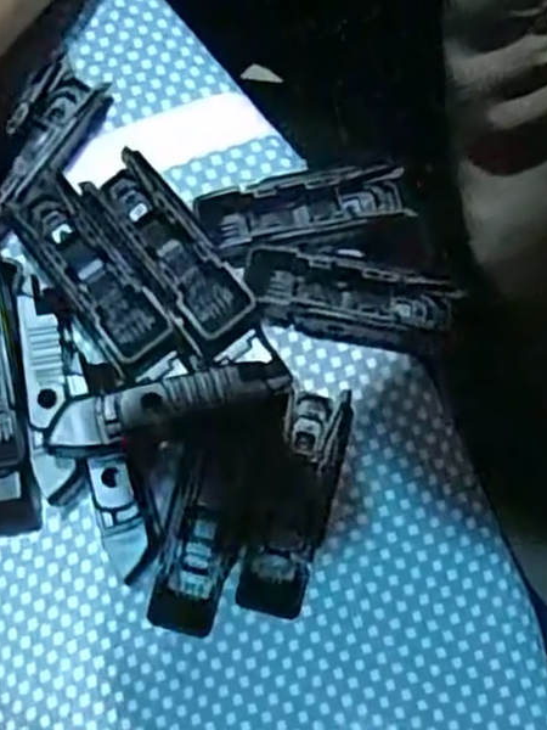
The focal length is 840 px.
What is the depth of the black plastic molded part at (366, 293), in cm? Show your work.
Endpoints: (243, 279), (451, 317)
Actual span ≈ 6.4 cm
Span in the image = √((451 − 243)² + (317 − 279)²) = 211 px
Distance from the camera = focal length × actual span ÷ span in the image = 840 × 6.4 ÷ 211 = 25.5 cm
